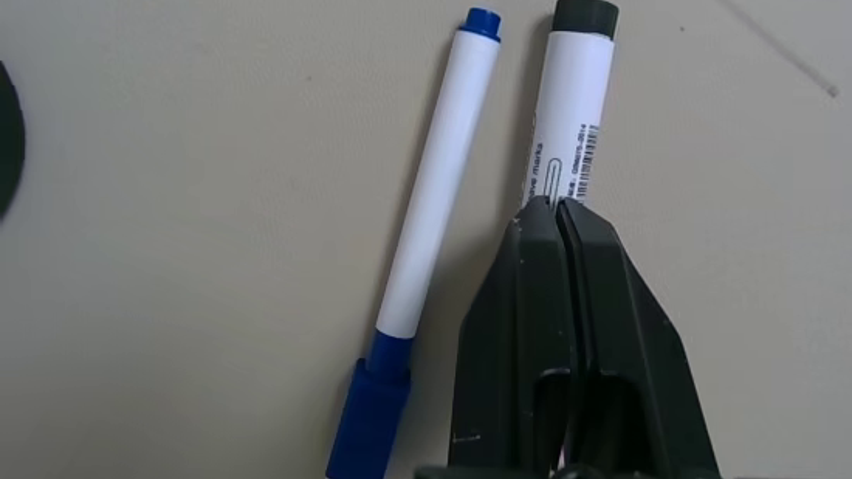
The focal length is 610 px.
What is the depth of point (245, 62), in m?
0.131
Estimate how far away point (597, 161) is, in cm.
14.2
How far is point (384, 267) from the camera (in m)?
0.139
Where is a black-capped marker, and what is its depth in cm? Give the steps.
Position in the image: (572, 113)
Edges: (538, 97), (601, 109)
Size in the image = sqrt((601 - 538)**2 + (109 - 97)**2) = 64 px
Actual size ~ 1.4 cm
Distance = focal length * actual size / size in the image = 610 * 1.4 / 64 = 13.3 cm
